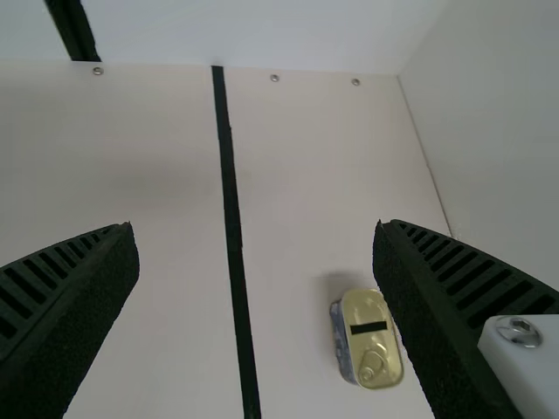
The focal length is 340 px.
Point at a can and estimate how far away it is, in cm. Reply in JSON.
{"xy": [368, 351], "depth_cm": 35.8}
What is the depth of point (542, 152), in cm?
36.6
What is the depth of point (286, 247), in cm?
43.3
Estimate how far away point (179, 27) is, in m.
0.457
